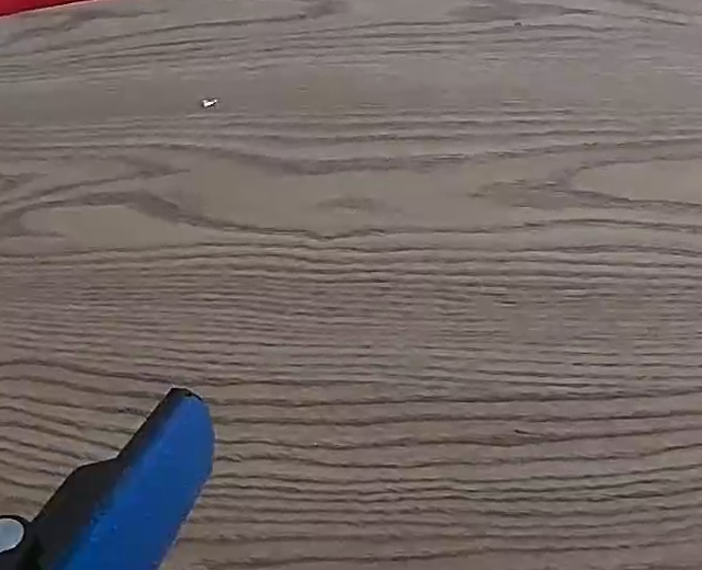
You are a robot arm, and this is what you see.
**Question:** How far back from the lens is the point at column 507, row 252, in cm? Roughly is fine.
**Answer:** 24 centimeters

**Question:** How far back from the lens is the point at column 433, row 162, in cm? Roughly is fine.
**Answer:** 28 centimeters

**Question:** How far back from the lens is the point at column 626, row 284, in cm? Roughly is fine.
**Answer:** 23 centimeters

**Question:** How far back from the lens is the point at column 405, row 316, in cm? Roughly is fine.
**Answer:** 23 centimeters

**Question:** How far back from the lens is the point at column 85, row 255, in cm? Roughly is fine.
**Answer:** 27 centimeters

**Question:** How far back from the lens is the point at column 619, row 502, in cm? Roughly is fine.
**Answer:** 18 centimeters

